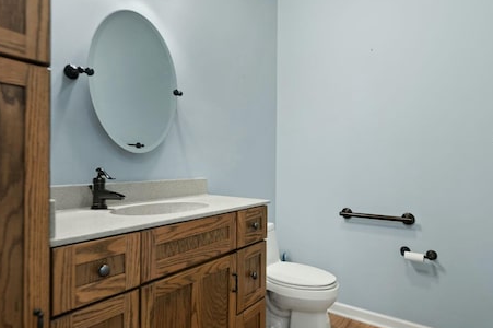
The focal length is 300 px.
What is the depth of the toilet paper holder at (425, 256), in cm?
193.4
